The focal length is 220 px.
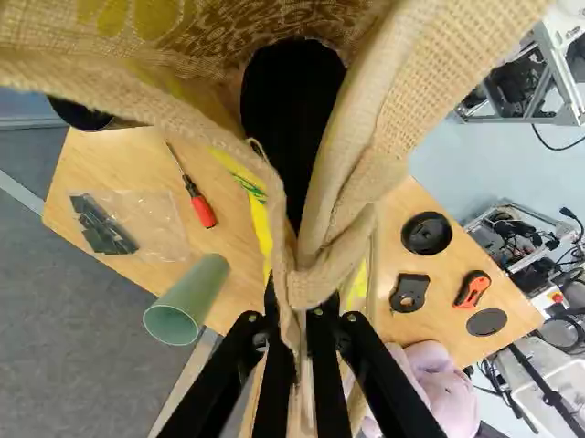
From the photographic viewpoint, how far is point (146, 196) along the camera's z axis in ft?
1.466

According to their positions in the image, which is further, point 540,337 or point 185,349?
point 540,337

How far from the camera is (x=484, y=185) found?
105.9 cm

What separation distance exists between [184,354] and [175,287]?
276mm

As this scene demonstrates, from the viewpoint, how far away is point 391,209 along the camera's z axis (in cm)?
42.1

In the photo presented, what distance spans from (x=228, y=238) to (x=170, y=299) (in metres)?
0.166

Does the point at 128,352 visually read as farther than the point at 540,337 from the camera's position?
No

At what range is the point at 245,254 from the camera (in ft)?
1.603

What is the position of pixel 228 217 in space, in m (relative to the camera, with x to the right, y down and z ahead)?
(-0.152, -0.019, 0.456)

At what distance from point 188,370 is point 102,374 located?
16.8 cm

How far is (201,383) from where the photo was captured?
0.091 metres

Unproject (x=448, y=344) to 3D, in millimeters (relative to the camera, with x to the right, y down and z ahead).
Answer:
(382, 306, 557)

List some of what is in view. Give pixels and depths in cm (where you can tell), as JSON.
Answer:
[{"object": "bag", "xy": [447, 81]}, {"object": "green cylinder", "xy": [186, 298], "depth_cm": 35.6}, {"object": "red screwdriver", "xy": [204, 210], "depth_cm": 43.0}]

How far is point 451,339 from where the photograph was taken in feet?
1.804

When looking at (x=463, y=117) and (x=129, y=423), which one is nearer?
(x=129, y=423)

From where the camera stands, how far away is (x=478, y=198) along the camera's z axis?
3.568ft

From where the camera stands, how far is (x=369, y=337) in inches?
4.42

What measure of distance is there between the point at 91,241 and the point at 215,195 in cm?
32.6
